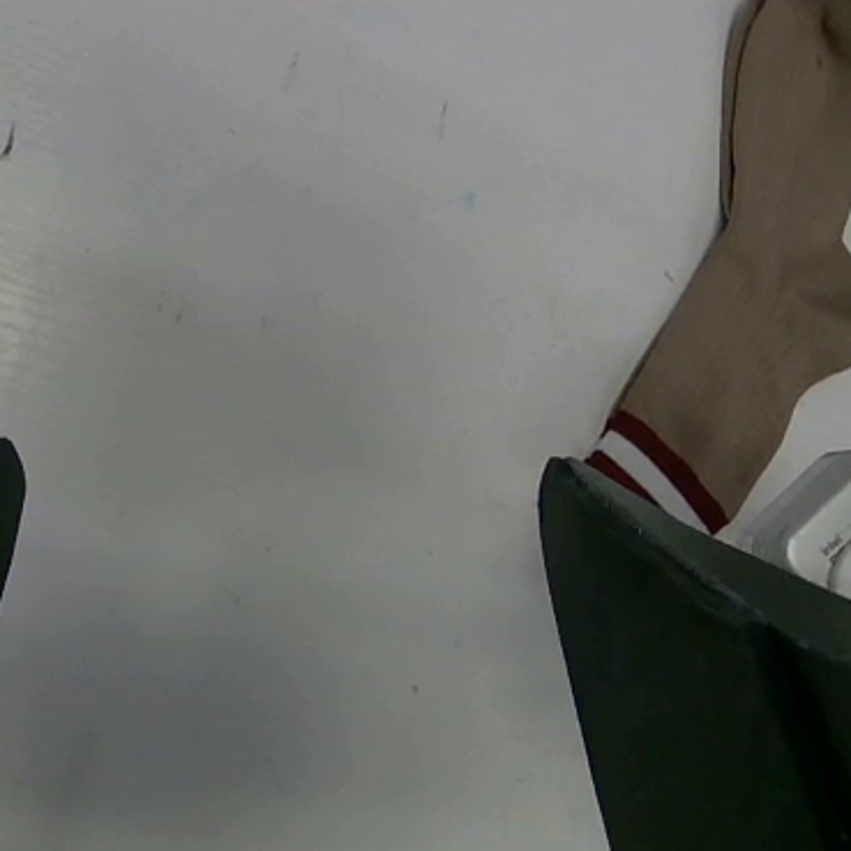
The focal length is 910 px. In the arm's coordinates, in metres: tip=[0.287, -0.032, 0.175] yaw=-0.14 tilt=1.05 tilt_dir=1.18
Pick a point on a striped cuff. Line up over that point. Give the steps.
Striped cuff: pixel (633, 457)
Spot straight below the gripper: (104, 469)
Error right in the picture ≈ 0.218 m
Error up in the picture ≈ 0.007 m
Picture right, in the arm's axes = (cos(yaw), sin(yaw)) = (cos(-0.14), sin(-0.14)) = (0.990, -0.140)
Picture up, in the arm's axes = (-sin(yaw), cos(yaw)) = (0.140, 0.990)
Move = error right × picture right + error up × picture up = 0.218 × (0.990, -0.140) + 0.007 × (0.140, 0.990) = (0.217, -0.024) m
New position = tip + move = (0.287, -0.032) + (0.217, -0.024) = (0.504, -0.056) m
Distance to move = √(0.217² + (-0.024)²) = 0.218 m
Lined up before the move (within 0.02 m)? 0.218 ≥ 0.02, so no
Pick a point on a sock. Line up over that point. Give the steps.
Sock: pixel (762, 324)
Spot straight below the gripper: (104, 469)
Error right in the picture ≈ 0.287 m
Error up in the picture ≈ 0.068 m
Picture right, in the arm's axes = (cos(yaw), sin(yaw)) = (cos(-0.14), sin(-0.14)) = (0.990, -0.140)
Picture up, in the arm's axes = (-sin(yaw), cos(yaw)) = (0.140, 0.990)
Move = error right × picture right + error up × picture up = 0.287 × (0.990, -0.140) + 0.068 × (0.140, 0.990) = (0.294, 0.027) m
New position = tip + move = (0.287, -0.032) + (0.294, 0.027) = (0.581, -0.005) m
Distance to move = √(0.294² + 0.027²) = 0.295 m
Lined up before the move (within 0.02 m)? 0.295 ≥ 0.02, so no
